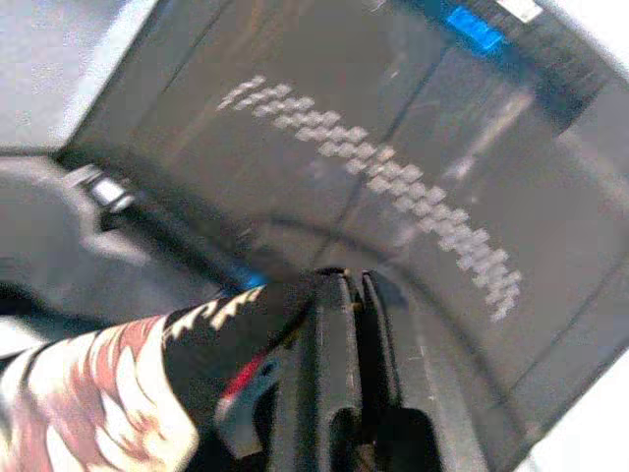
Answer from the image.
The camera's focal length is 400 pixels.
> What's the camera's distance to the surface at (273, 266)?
13.2 inches.
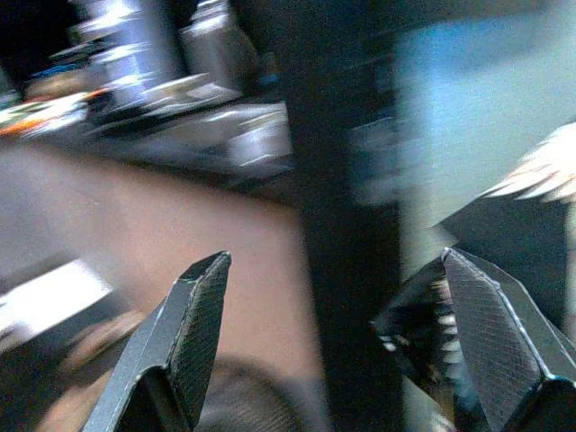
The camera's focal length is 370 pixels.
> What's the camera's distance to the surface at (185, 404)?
2.9 inches.
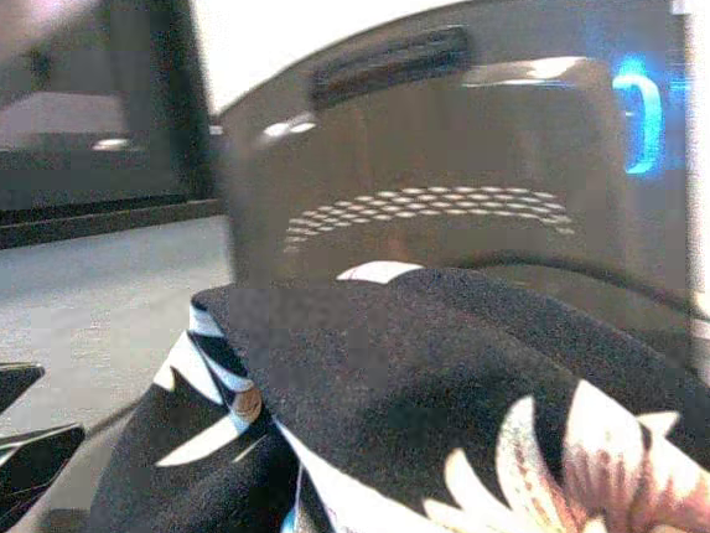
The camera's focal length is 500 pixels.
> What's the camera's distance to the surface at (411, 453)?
2.5 inches.
